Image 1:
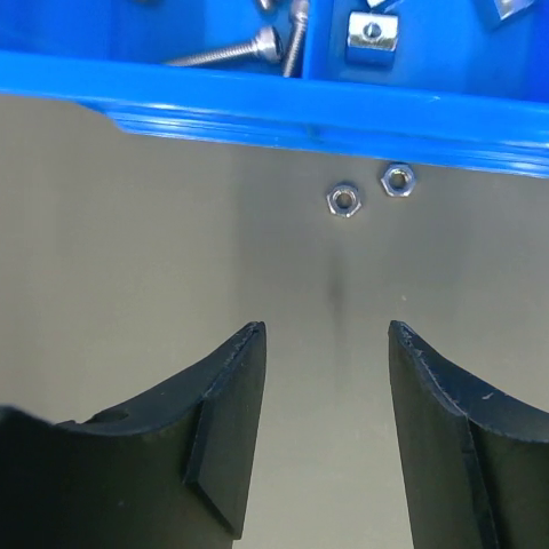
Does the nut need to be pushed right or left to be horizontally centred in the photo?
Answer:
Left
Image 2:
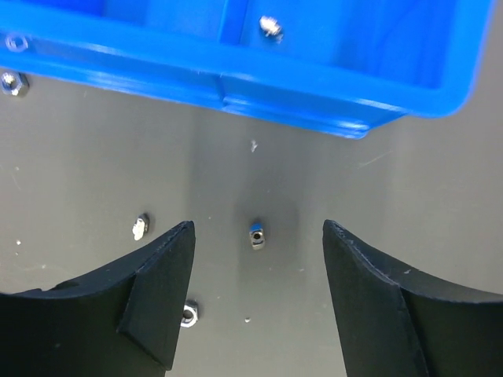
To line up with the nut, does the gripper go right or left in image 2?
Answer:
Left
